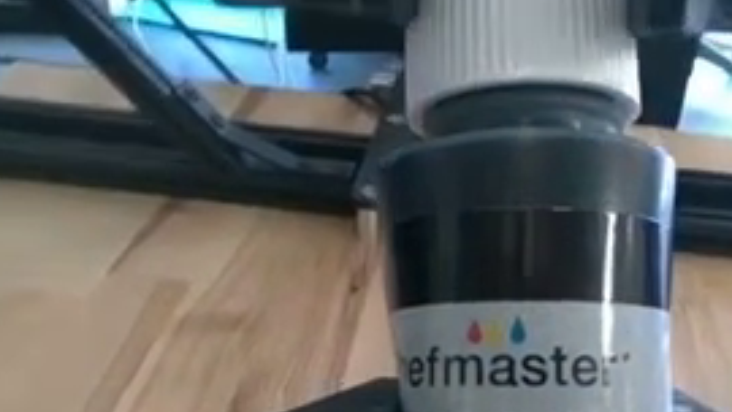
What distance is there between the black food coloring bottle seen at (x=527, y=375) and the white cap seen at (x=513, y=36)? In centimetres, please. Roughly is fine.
4 centimetres

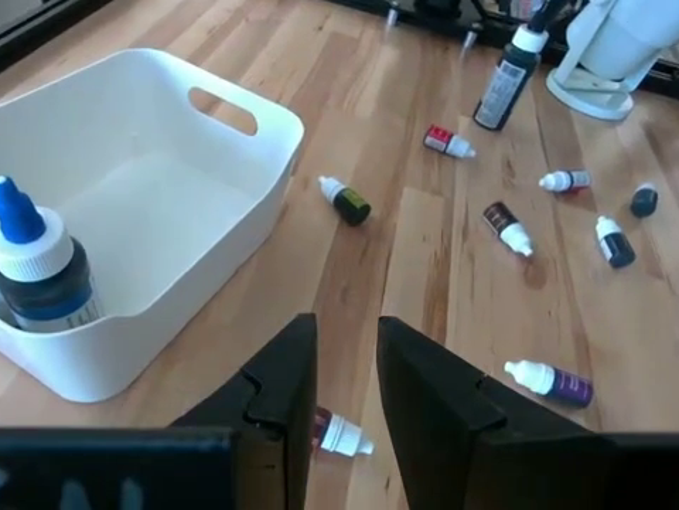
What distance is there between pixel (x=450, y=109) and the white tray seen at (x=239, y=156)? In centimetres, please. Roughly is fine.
27 centimetres

